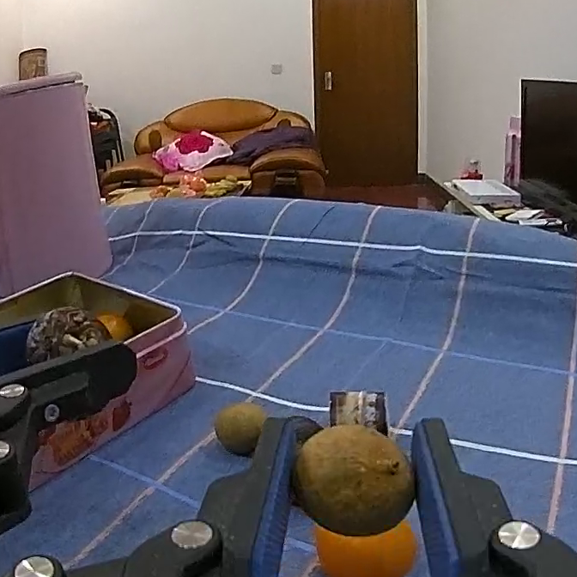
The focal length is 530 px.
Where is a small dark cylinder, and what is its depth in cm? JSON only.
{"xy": [358, 407], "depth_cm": 25.0}
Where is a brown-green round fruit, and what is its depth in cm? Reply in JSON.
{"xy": [354, 477], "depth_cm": 10.3}
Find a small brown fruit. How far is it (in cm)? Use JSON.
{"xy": [239, 428], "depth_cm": 25.6}
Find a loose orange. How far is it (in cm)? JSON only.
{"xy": [365, 557], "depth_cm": 17.1}
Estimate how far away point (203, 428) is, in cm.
27.9
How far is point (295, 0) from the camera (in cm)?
388.8
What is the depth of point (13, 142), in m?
0.409
